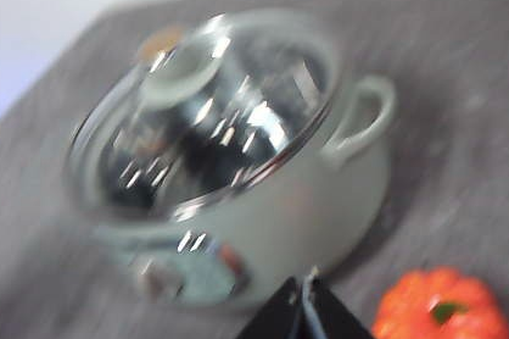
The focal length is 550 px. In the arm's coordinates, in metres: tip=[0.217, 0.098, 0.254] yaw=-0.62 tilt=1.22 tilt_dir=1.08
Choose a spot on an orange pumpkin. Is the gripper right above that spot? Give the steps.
Orange pumpkin: pixel (441, 321)
Going straight down, the gripper lands: below the picture
Offset right in the picture: about 0.024 m
Offset up in the picture: about 0.106 m
Picture right, in the arm's axes = (cos(yaw), sin(yaw)) = (cos(-0.62), sin(-0.62)) = (0.814, -0.581)
Picture up, in the arm's axes = (-sin(yaw), cos(yaw)) = (0.581, 0.814)
Move = offset right * picture right + offset up * picture up = 0.024 * (0.814, -0.581) + 0.106 * (0.581, 0.814) = (0.081, 0.072) m
New position = tip + move = (0.217, 0.098) + (0.081, 0.072) = (0.298, 0.170) m
Length of the move = sqrt(0.081^2 + 0.072^2) = 0.108 m
Lined up (within 0.02 m)? 0.108 >= 0.02, so no
